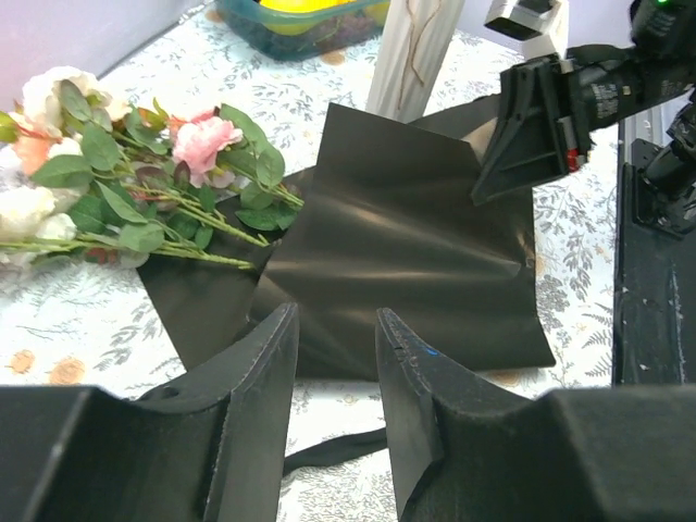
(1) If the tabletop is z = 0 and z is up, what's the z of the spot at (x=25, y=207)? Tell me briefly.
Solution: Its height is 61 millimeters.
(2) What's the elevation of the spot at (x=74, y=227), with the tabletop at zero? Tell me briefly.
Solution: Its height is 36 millimeters.
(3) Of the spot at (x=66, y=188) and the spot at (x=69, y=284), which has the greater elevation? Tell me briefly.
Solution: It's the spot at (x=66, y=188).
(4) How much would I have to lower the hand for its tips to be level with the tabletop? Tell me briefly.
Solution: The drop is 245 millimeters.
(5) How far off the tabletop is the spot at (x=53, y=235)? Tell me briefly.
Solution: Its height is 35 millimeters.
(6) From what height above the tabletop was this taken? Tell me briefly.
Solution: It's 378 millimeters up.
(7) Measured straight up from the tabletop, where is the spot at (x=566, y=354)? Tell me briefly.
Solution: It's 0 millimeters up.
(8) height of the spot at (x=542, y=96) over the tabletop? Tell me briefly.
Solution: It's 194 millimeters up.
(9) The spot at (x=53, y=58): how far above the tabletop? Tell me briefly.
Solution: It's 37 millimeters up.
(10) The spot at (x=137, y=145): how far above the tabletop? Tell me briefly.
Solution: Its height is 28 millimeters.
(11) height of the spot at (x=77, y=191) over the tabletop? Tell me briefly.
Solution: Its height is 40 millimeters.
